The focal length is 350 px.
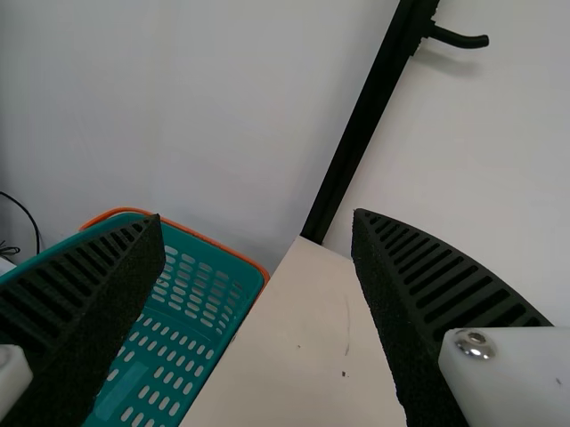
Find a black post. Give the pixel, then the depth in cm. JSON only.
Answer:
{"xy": [365, 116], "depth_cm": 49.3}

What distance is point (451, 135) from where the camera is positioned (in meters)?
0.51

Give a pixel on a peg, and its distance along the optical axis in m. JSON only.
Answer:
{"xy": [459, 38], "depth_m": 0.434}

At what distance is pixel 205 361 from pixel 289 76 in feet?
1.63

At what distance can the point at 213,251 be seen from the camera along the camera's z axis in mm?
576

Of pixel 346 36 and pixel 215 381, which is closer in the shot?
pixel 215 381

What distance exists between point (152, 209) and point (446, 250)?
703mm

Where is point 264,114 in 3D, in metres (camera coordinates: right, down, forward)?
(-0.033, -0.154, 0.572)

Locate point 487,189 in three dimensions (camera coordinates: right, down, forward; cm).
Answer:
(31.2, -2.8, 53.2)

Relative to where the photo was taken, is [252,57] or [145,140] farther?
[145,140]

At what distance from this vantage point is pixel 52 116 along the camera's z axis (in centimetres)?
69.0

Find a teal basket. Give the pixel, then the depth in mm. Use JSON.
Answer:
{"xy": [204, 247], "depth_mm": 580}

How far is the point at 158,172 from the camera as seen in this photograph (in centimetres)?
67.7

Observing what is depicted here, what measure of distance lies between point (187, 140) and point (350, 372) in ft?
1.52

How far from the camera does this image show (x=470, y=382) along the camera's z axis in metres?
0.06

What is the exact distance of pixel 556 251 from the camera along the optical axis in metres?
0.54

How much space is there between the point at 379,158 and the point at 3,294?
53.1 centimetres

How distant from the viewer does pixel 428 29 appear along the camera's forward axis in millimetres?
436

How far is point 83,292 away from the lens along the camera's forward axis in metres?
0.09
